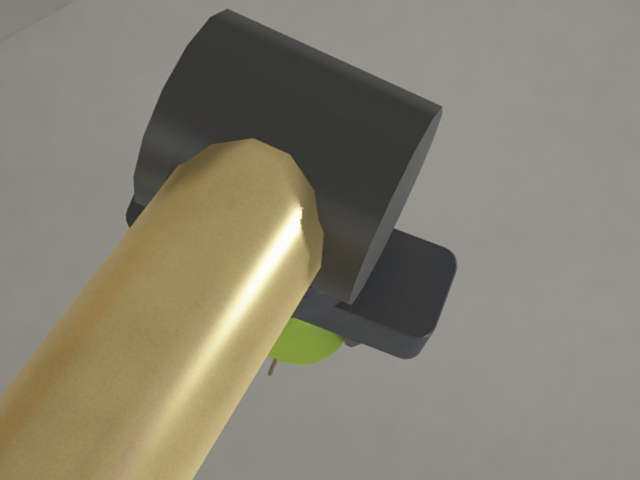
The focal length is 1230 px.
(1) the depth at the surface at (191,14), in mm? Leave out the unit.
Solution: 2082
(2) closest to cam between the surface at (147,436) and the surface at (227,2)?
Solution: surface at (147,436)
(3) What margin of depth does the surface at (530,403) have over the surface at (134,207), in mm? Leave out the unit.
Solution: 1376
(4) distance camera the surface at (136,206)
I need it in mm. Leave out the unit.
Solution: 532
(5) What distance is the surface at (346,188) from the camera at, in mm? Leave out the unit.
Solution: 378
